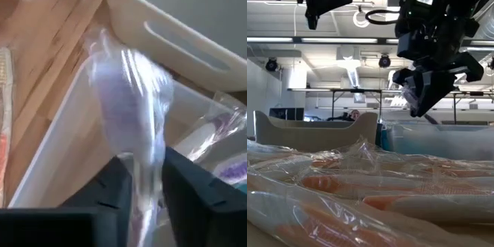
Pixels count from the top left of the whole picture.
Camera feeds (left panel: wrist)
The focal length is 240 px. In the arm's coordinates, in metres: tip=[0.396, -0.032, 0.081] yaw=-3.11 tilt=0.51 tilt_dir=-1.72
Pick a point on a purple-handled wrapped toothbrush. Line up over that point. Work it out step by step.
Purple-handled wrapped toothbrush: at (129, 106)
Going straight down, the gripper lands at: (149, 154)
Offset right in the image ≈ -0.010 m
Offset up in the image ≈ 0.020 m
Image right, in the arm's axes = (cos(yaw), sin(yaw)) = (cos(-3.11), sin(-3.11)) = (-1.000, -0.032)
Image up, in the arm's axes = (-sin(yaw), cos(yaw)) = (0.032, -1.000)
Move = offset right × image right + offset up × image up = -0.010 × (-1.000, -0.032) + 0.020 × (0.032, -1.000) = (0.011, -0.020) m
Target = tip + move = (0.396, -0.032) + (0.011, -0.020) = (0.407, -0.052) m
Length of the move = √(0.011² + (-0.020)²) = 0.023 m
Lined up to begin with (within 0.02 m)? 0.023 ≥ 0.02, so no
